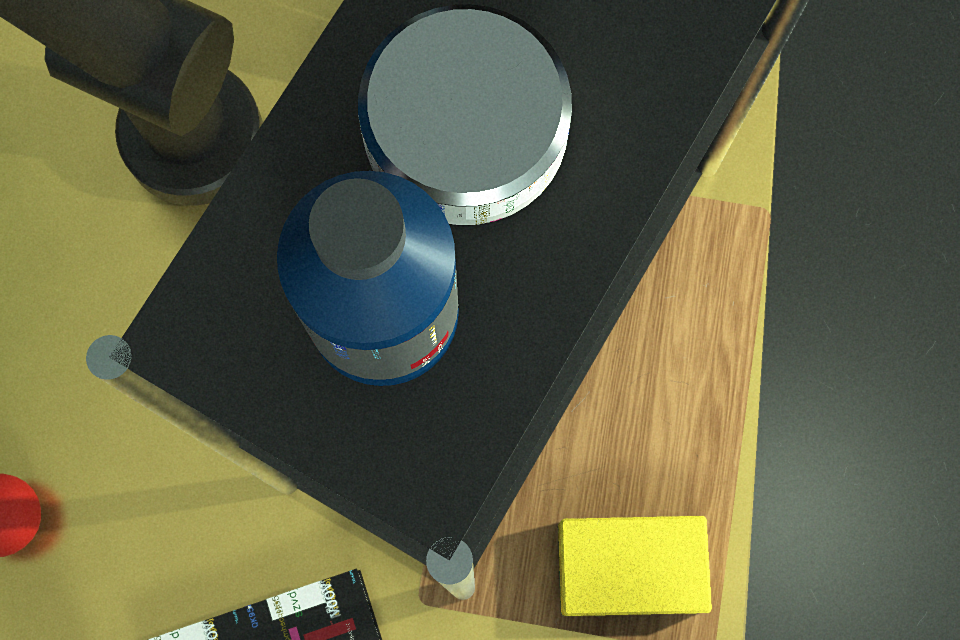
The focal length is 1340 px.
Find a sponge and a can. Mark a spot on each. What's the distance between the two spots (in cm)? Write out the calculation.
Sponge: pixel (634, 566), depth: about 100.4 cm
Can: pixel (467, 110), depth: about 52.7 cm
Gap in the image plane: about 29.3 cm
Depth gap = 100.4 - 52.7 = 47.7 cm
Total distance = sqrt(gap in the image plane^2 + depth gap^2) = sqrt(29.3^2 + 47.7^2) = 56.0 cm
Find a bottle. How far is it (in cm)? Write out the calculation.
Pixel: (371, 276)
Edges: (301, 320), (450, 231)
Apparent span = sqrt((450 - 301)^2 + (320 - 231)^2) = 174 px
Physical span: about 5.9 cm
Distance from the camera = focal length * physical span / apparent span = 1340 * 5.9 / 174 = 45.4 cm
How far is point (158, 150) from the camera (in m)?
1.049
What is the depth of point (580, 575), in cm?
100.2
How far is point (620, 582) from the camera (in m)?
1.001
